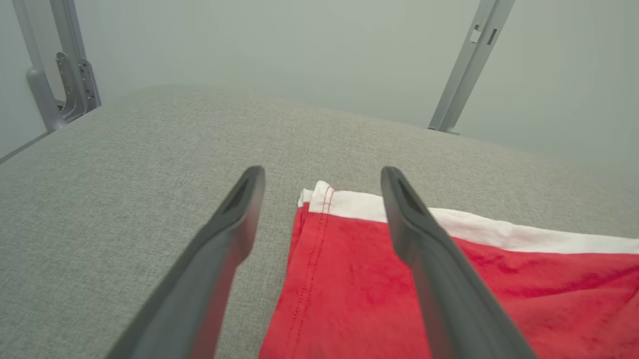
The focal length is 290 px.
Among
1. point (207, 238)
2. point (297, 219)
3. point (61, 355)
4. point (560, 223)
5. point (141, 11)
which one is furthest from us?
point (141, 11)

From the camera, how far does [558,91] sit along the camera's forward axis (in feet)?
2.020

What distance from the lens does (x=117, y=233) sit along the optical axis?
201mm

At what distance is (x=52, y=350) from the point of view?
14.6 centimetres

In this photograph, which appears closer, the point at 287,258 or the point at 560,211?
the point at 287,258

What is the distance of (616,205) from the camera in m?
0.343

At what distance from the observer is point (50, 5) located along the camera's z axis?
574mm

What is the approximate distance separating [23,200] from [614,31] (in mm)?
917

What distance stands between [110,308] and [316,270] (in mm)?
122

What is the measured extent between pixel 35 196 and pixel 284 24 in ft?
1.727

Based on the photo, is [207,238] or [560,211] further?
[560,211]

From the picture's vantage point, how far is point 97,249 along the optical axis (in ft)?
0.622

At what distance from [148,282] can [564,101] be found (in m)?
0.822

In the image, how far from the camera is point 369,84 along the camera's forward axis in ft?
2.146

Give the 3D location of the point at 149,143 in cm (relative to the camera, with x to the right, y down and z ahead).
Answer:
(-16.7, -3.5, 28.2)

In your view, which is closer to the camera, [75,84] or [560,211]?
[560,211]

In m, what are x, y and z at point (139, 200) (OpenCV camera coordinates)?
(-0.141, 0.017, 0.225)

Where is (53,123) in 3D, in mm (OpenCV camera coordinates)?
(-598, -124, 617)

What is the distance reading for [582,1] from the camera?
510 mm

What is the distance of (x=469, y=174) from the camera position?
1.089 ft

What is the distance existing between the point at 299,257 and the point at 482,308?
0.146 metres

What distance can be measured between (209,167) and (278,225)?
0.092 m

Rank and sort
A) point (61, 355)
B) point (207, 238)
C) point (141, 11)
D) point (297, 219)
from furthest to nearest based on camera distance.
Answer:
point (141, 11) > point (297, 219) > point (61, 355) > point (207, 238)
